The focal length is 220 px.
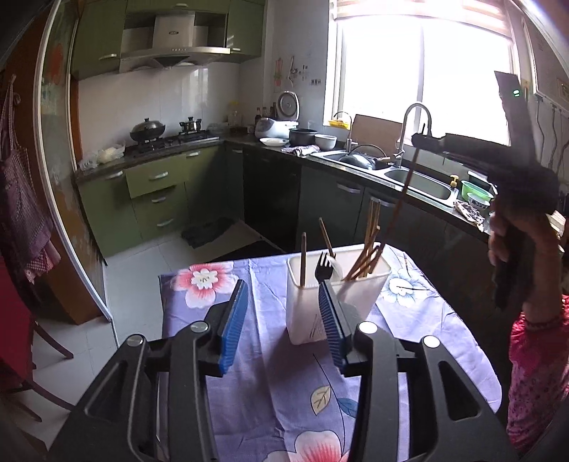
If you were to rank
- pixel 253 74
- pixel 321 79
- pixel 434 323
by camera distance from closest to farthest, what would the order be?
1. pixel 434 323
2. pixel 321 79
3. pixel 253 74

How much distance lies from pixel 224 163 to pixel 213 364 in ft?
6.254

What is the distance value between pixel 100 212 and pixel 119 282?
1.814 feet

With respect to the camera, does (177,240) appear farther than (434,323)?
Yes

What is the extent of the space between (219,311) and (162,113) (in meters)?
2.261

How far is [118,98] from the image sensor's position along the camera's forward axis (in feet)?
4.157

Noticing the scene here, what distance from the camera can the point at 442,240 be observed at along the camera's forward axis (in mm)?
711

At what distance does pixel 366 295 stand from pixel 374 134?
1.332 meters

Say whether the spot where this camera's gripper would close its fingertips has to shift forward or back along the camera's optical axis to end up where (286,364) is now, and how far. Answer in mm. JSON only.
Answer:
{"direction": "forward", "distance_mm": 181}

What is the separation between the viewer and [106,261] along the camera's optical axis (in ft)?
4.592

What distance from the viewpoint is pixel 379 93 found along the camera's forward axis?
1263mm

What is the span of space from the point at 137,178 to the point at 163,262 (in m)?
0.683

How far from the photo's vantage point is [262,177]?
1488mm

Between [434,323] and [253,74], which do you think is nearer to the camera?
[434,323]

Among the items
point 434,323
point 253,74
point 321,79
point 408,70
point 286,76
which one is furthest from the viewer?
point 253,74

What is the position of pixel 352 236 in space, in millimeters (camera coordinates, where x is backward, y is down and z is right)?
(-1082, 16, 358)

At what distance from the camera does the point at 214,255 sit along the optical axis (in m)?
1.671

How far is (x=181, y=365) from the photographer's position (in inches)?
2.29

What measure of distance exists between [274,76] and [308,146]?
1.080m

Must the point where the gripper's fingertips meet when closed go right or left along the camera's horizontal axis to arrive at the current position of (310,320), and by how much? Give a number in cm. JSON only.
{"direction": "right", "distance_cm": 4.0}

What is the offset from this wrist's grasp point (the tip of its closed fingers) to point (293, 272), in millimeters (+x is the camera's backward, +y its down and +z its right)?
(-153, 16, 14)

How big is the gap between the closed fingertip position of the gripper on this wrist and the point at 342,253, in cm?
20.8

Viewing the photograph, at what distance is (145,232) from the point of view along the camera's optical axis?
1.571 metres

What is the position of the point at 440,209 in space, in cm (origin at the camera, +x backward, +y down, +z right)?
(-68.0, -9.2, 60.9)

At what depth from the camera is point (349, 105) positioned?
58.88 inches

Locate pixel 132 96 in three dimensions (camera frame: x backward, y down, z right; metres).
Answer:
(-1.350, -1.249, -1.377)
